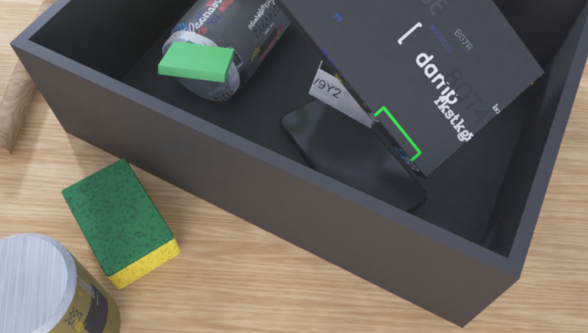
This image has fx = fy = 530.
**Question:** How far does the camera sit from the sponge at (x=120, y=223)?
**Answer:** approximately 16.6 in

**Question:** How far does the tile at (x=196, y=62) lie from the point of view of this shot?
**Answer:** approximately 16.7 in

**Question:** What is the Euclidean distance between the tile at (x=196, y=62) and the sponge at (x=120, y=223)?
**Answer:** approximately 5.6 in

**Question:** Which of pixel (x=88, y=233) and pixel (x=243, y=113) is the camera farther from?
**Answer:** pixel (x=243, y=113)

**Question:** Estimate the real-world distance between the phone at (x=351, y=154) and the jar at (x=230, y=29).
**Answer:** approximately 6.2 in

